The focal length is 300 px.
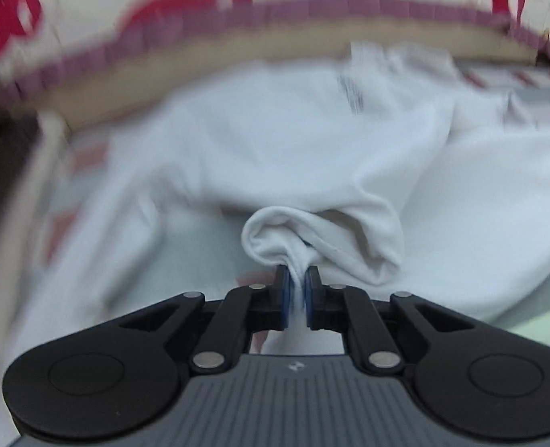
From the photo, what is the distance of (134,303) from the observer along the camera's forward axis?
218mm

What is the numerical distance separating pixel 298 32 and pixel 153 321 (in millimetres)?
434

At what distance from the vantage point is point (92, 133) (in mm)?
397

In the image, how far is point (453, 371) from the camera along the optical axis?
5.4cm

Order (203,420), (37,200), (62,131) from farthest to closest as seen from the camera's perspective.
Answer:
(62,131) > (37,200) > (203,420)

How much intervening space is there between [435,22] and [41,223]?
663 mm

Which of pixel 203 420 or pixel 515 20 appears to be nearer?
pixel 203 420

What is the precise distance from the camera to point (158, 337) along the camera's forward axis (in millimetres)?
70

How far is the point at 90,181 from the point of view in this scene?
0.323 m

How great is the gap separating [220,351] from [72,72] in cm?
45.7

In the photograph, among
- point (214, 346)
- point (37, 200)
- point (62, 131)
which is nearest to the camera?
point (214, 346)

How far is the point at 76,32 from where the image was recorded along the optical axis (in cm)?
28.2

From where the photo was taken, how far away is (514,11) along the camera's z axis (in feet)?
1.175

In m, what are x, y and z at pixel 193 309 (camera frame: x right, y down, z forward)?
(-0.025, 0.027, 0.089)

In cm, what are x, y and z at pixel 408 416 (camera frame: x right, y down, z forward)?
(2.5, 3.8, 4.5)

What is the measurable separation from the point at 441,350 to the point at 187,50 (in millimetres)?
439

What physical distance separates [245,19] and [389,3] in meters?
0.233

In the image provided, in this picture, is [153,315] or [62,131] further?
[62,131]

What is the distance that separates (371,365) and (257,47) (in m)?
0.437

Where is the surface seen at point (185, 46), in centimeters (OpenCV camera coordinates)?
(-13.0, -24.4, 35.7)

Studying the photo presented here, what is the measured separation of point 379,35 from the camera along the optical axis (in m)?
0.400

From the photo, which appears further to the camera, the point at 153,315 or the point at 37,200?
the point at 37,200

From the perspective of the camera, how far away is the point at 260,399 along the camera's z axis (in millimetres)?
53
